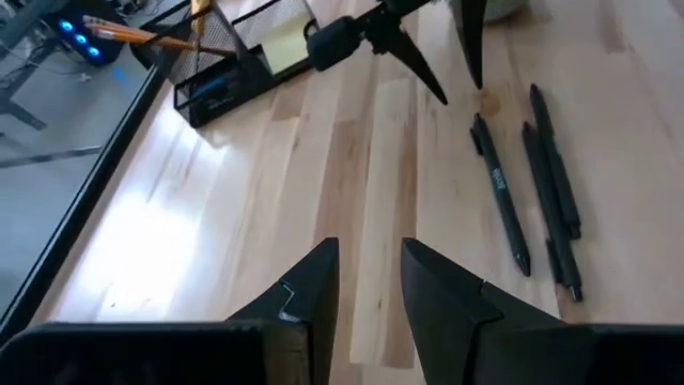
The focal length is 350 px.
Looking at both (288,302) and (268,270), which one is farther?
(268,270)

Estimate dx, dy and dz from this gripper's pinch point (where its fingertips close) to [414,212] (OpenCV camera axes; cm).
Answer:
(4.5, -0.6, 16.6)

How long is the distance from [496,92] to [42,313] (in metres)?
0.510

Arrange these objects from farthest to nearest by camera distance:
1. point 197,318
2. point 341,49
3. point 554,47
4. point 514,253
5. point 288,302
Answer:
point 554,47 > point 197,318 > point 341,49 > point 514,253 > point 288,302

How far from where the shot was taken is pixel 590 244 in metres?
0.219

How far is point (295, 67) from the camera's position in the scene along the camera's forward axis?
43.2 centimetres

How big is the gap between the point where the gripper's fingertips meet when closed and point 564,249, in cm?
16.8

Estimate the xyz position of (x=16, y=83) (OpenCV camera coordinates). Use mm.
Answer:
(-2804, -954, 2932)

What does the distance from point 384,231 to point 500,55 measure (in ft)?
0.697

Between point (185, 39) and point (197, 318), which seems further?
point (185, 39)

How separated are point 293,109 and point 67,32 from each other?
3570 mm

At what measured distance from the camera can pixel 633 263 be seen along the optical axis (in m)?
0.205

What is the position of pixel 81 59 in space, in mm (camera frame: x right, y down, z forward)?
(-2439, -1264, 3175)

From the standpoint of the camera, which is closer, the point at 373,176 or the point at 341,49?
the point at 341,49

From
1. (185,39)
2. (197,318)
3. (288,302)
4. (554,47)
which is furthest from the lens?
(185,39)

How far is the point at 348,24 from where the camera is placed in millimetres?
250

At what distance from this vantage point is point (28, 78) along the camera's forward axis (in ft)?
9.842

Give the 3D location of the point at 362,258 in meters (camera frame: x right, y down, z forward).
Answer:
(0.014, 0.049, 0.269)

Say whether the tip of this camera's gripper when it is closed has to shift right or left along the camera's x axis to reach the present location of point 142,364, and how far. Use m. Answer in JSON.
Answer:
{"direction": "left", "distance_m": 0.031}

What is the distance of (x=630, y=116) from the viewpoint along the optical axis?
0.838 feet

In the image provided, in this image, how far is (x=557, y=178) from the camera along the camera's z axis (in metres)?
0.243

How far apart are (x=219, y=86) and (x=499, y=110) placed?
0.331 m

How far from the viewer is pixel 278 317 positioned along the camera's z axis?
60 mm

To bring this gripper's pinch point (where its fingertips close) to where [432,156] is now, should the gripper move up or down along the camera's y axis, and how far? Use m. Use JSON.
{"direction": "up", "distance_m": 0.053}

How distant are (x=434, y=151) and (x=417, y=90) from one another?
83 millimetres

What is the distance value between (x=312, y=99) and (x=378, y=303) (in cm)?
24.9

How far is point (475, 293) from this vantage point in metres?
0.069
